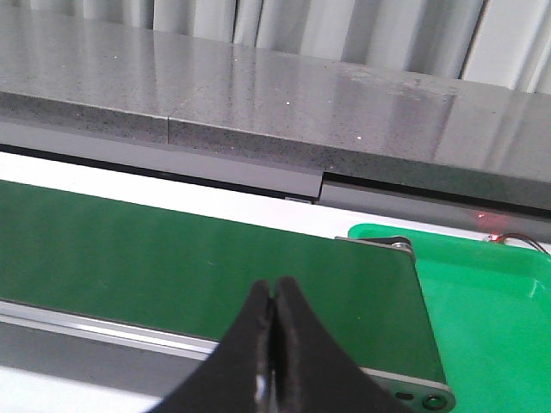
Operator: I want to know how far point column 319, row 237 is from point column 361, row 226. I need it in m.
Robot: Straight line: 0.119 meters.
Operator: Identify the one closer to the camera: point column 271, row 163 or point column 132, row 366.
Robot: That's point column 132, row 366.
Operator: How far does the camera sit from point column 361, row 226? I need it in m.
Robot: Depth: 0.518 meters.
